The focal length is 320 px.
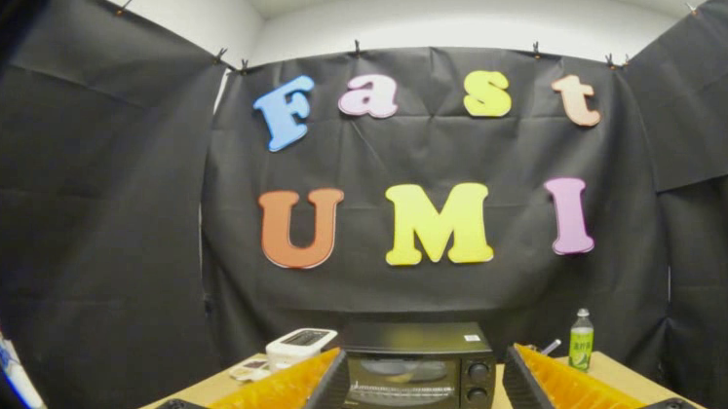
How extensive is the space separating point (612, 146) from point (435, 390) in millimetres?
1154

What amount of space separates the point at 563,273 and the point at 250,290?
1058mm

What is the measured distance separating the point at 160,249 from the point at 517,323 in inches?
47.66

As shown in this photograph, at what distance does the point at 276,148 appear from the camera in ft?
3.98

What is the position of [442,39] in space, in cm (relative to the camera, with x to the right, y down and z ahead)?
(32.7, -93.3, 132.3)

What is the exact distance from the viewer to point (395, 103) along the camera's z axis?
1196 millimetres

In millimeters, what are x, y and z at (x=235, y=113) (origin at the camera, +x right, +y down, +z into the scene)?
(-580, -463, 1276)

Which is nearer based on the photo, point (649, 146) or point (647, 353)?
point (647, 353)

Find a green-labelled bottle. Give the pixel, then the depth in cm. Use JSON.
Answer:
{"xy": [580, 339], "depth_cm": 55.3}

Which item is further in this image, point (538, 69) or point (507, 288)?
point (538, 69)

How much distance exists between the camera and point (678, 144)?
71.1 centimetres

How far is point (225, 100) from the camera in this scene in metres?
1.29

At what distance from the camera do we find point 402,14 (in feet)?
5.96

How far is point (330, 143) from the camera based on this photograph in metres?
1.18

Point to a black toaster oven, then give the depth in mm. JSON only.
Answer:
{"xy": [419, 368], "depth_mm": 479}

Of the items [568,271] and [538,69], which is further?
[538,69]

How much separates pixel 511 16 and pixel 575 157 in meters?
1.40

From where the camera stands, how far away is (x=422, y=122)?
3.770 ft

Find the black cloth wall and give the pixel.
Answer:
(92, 195)

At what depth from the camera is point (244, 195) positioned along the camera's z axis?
1.15m
